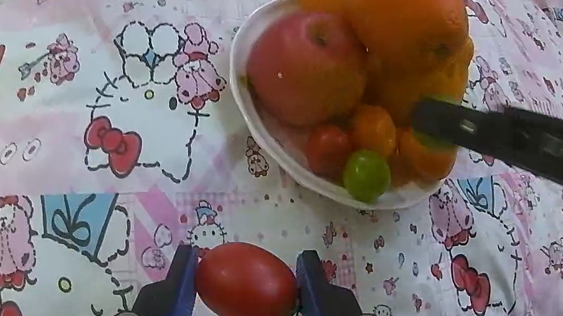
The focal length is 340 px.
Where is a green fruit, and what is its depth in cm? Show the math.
Pixel: (367, 173)
Opposite edges: (348, 192), (383, 158)
Span in the image = sqrt((383 - 348)**2 + (192 - 158)**2) = 49 px
Physical span ~ 3.1 cm
Distance = focal length * physical span / span in the image = 340 * 3.1 / 49 = 21.5 cm
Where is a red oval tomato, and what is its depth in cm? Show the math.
Pixel: (242, 282)
Opposite edges: (198, 265), (295, 304)
Span in the image = sqrt((295 - 198)**2 + (304 - 265)**2) = 105 px
Physical span ~ 3.6 cm
Distance = focal length * physical span / span in the image = 340 * 3.6 / 105 = 11.7 cm
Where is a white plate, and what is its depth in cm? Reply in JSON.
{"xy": [278, 139], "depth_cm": 22.5}
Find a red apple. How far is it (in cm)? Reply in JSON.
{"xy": [305, 67], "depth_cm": 19.2}
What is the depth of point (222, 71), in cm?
24.5
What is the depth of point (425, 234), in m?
0.238
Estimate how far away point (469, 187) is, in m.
0.262
